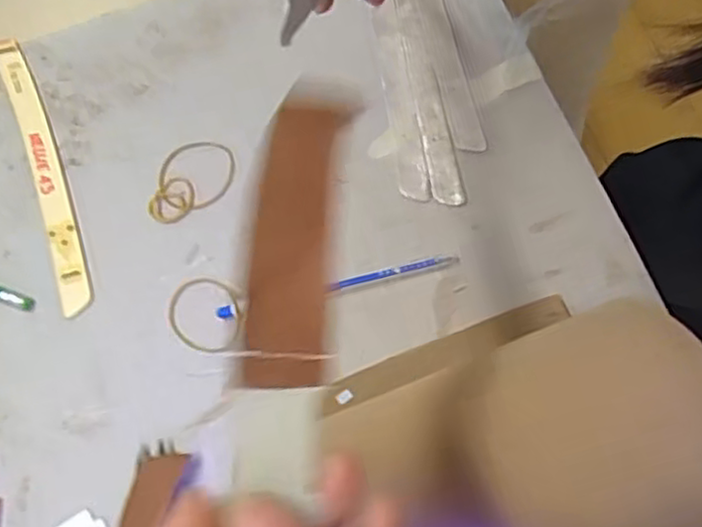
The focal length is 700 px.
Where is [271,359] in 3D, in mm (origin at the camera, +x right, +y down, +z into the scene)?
(-20, 24, 179)

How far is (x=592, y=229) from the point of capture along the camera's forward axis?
1.325 ft

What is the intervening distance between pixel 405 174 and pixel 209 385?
0.17 m

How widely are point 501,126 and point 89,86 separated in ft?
0.89

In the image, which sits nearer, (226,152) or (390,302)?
(390,302)

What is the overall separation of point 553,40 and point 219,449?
363 mm

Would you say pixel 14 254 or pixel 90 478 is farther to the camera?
pixel 14 254

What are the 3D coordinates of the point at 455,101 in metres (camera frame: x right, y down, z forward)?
(0.067, -0.104, 0.437)

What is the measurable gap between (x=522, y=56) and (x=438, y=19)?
0.06 metres

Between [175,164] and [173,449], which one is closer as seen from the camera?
[173,449]

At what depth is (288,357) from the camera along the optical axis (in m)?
0.18

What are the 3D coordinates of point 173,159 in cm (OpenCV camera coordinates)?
(-11.1, -6.6, 44.1)

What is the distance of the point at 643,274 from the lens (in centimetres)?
39.1

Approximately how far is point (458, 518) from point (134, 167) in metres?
0.30

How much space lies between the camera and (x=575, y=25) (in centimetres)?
48.6

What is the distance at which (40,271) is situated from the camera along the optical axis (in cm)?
42.4

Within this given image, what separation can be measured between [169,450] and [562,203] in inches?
10.28

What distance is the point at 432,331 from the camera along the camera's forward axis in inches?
15.45

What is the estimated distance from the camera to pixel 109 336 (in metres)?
0.41

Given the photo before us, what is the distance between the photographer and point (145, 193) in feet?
1.43

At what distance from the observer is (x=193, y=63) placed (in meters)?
0.47
